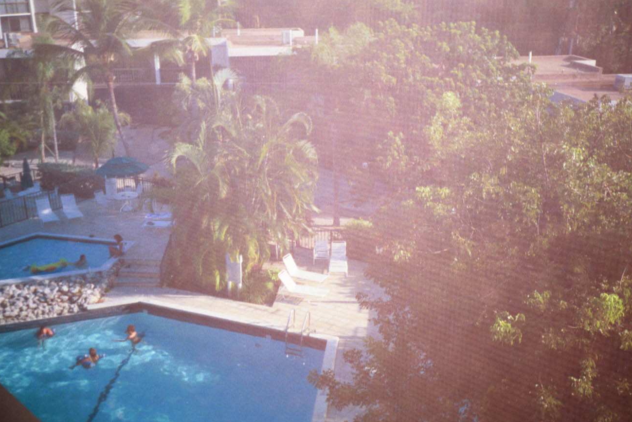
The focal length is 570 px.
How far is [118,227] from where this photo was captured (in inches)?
658

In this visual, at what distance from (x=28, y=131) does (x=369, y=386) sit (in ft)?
71.8

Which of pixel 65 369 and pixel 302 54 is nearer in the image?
pixel 65 369

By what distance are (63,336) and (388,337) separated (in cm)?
821

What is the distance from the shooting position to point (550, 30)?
3748 centimetres

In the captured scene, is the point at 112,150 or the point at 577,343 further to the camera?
the point at 112,150

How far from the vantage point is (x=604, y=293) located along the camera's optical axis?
4.94m

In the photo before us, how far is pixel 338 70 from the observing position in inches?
714

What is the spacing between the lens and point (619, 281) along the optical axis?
534cm

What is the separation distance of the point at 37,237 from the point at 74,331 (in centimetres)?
514

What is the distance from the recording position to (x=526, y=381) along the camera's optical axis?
5545 millimetres

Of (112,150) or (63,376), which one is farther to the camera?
(112,150)

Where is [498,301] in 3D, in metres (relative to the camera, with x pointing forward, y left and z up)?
(5.87, -1.86, -0.92)

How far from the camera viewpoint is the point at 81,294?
42.2 ft

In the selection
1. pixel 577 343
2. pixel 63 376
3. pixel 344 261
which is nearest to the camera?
pixel 577 343

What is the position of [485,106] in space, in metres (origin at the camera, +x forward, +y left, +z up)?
(15.65, -4.63, 2.83)

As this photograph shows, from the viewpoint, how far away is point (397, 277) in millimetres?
6776

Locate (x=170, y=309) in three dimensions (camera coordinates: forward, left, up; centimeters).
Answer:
(1269, 324, -219)

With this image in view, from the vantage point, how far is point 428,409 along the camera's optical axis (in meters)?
6.42

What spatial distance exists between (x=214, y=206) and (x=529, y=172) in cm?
811

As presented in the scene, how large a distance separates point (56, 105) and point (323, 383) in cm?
2025

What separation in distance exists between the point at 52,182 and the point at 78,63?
19.2 ft

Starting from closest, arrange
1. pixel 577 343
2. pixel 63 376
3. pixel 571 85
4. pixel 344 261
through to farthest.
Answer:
pixel 577 343, pixel 63 376, pixel 344 261, pixel 571 85
